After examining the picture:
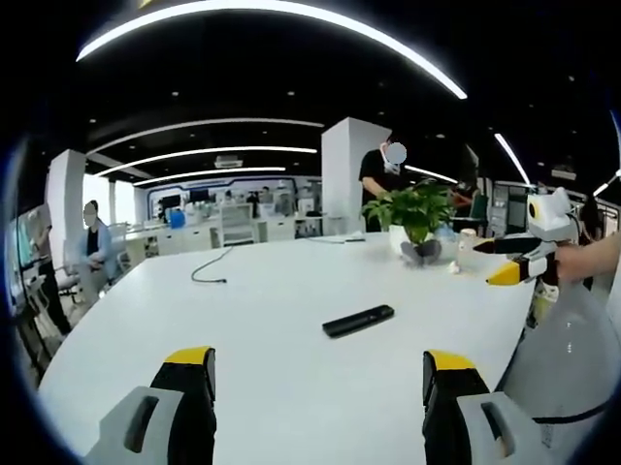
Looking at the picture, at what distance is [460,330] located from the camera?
30.2 cm

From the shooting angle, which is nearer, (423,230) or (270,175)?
(423,230)

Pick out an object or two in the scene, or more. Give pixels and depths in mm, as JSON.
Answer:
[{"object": "broad white oval table", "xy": [242, 320], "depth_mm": 378}]

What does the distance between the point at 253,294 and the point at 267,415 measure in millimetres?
348

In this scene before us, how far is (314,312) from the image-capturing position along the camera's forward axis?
41.7 cm

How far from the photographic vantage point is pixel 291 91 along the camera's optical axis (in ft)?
7.35

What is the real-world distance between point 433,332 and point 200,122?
13.392 feet

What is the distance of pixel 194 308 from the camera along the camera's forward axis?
0.40m

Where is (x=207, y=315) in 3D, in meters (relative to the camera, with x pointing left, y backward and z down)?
(0.249, -0.383, 0.139)

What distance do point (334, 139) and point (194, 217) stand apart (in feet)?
9.07

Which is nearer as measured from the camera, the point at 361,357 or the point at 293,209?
the point at 361,357

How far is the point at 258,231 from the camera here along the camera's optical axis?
9.176ft

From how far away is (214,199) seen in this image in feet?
15.68

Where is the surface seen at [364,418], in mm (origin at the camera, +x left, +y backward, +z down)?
(-48, -170, 186)

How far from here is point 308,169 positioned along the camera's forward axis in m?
5.33

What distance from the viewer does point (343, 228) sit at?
3448mm

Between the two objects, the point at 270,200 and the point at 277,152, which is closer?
the point at 270,200

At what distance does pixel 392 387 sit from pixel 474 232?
659 millimetres
